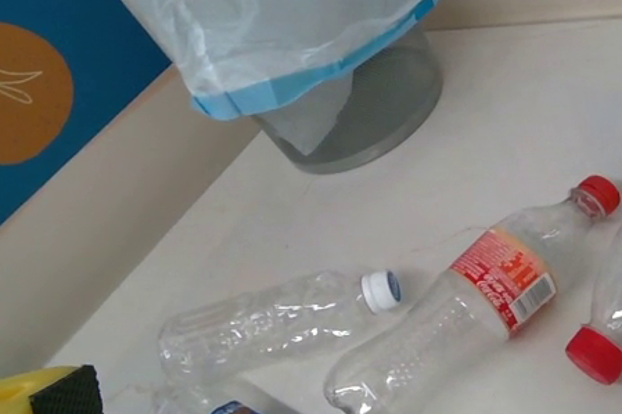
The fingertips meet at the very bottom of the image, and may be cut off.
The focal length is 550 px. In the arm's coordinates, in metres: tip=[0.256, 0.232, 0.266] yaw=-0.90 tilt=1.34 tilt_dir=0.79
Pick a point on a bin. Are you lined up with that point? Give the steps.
Bin: pixel (298, 3)
Spot straight below the gripper: below the image
Error right in the image ≈ -0.088 m
Error up in the image ≈ 0.396 m
Image right, in the arm's axes = (cos(yaw), sin(yaw)) = (cos(-0.90), sin(-0.90)) = (0.622, -0.783)
Image up, in the arm's axes = (-sin(yaw), cos(yaw)) = (0.783, 0.622)
Move = error right × image right + error up × image up = -0.088 × (0.622, -0.783) + 0.396 × (0.783, 0.622) = (0.255, 0.315) m
Target = tip + move = (0.256, 0.232) + (0.255, 0.315) = (0.511, 0.547) m
Distance to move = √(0.255² + 0.315²) = 0.405 m
Lined up (within 0.02 m)? 0.405 ≥ 0.02, so no
